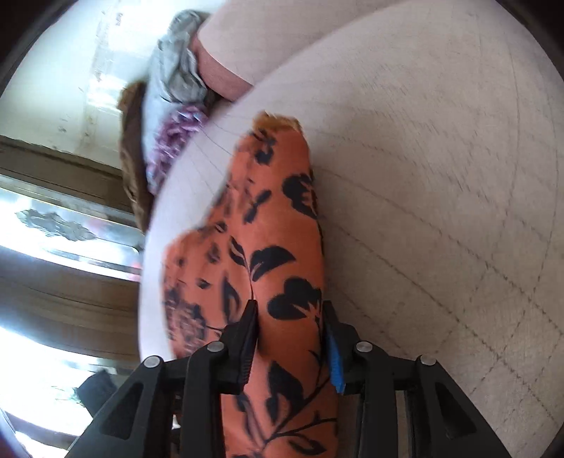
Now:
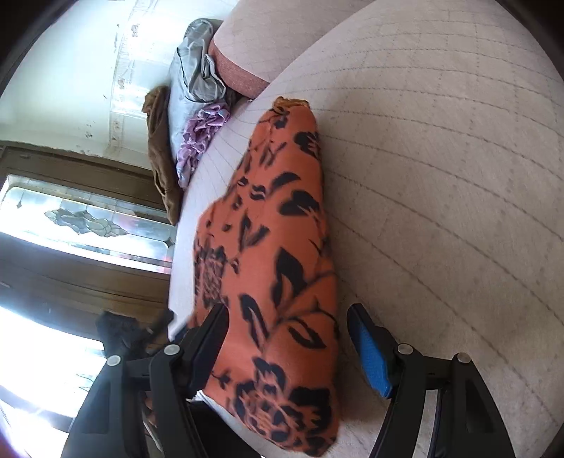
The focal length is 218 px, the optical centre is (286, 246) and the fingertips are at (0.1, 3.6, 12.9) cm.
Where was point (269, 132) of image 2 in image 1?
[253, 164]
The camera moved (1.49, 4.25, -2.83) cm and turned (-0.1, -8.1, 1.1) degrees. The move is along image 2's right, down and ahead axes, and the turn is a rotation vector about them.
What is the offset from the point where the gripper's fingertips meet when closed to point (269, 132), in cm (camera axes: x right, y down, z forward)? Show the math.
Match in image 1: (253, 164)
Lens distortion: too large to triangulate
Depth by eye ≈ 19.1 cm
Right of the camera ≈ -1.6 cm
Down from the camera ≈ -11.0 cm
From the fingertips = (right, down, depth) - fingertips = (-1.6, -11.0, 19.1) - (0.1, 3.6, 12.9) = (-1.7, -14.6, 6.2) cm
Is that point where the fingertips would close? no
